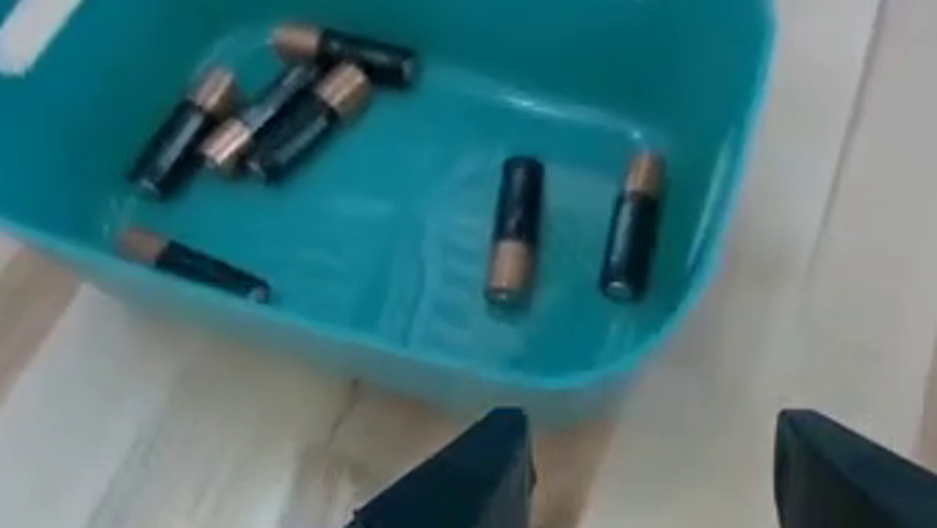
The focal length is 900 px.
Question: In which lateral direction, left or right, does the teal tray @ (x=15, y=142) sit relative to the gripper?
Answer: Left

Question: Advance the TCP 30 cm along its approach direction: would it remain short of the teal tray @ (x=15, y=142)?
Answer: No

